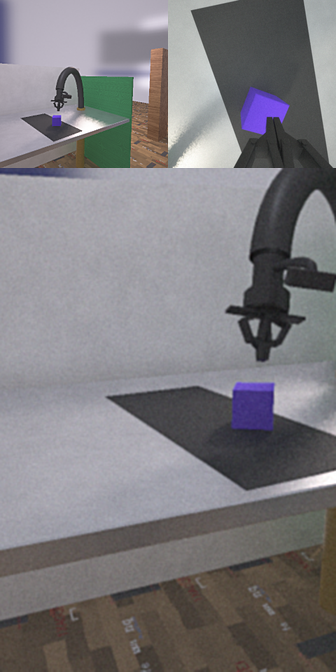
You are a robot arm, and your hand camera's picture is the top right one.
Operator: depth of the block seen at x=261, y=110
Answer in a sentence.
Robot: The depth of the block seen at x=261, y=110 is 0.149 meters.
Operator: I want to know how far the surface at x=180, y=52 is from the camera. Answer in a sentence.
Robot: The depth of the surface at x=180, y=52 is 0.175 meters.
Operator: At what distance from the camera does the surface at x=203, y=52 appear? Answer in a sentence.
Robot: The depth of the surface at x=203, y=52 is 0.180 meters.
Operator: Find the real distance, not the image one, between the surface at x=203, y=52 and the block seen at x=261, y=110. Answer in a sentence.
Robot: As the crow flies, the surface at x=203, y=52 to the block seen at x=261, y=110 is 0.149 meters.
Operator: From the camera, how far is the surface at x=316, y=46? Answer in a sentence.
Robot: The depth of the surface at x=316, y=46 is 0.213 meters.
Operator: The surface at x=290, y=32 closer than 0.11 meters to the lens?
Robot: No
Operator: If you measured straight from the surface at x=180, y=52 to the surface at x=199, y=19 with a ruler, what would you get? Answer in a sentence.
Robot: From the surface at x=180, y=52 to the surface at x=199, y=19 it is 0.069 meters.
Operator: hey which is further back, the surface at x=199, y=19 or the surface at x=172, y=145
Answer in a sentence.
Robot: Between the surface at x=199, y=19 and the surface at x=172, y=145, the object deeper in the scene is the surface at x=172, y=145.
